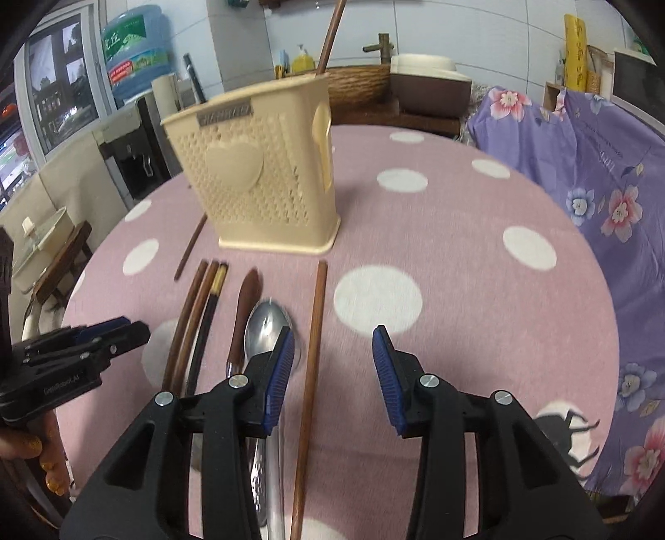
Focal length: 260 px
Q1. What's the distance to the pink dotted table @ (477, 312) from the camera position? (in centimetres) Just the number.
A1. 17.8

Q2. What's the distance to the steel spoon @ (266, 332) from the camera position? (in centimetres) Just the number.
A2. 16.8

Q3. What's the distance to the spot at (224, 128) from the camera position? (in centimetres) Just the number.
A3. 15.9

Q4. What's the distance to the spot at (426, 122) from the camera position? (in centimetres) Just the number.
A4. 59.4

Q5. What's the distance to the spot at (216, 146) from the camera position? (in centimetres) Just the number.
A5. 17.2

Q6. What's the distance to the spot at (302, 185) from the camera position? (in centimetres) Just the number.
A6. 19.0

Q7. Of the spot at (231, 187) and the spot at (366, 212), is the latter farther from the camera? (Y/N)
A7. Y.

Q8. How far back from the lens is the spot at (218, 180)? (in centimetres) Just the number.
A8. 20.0

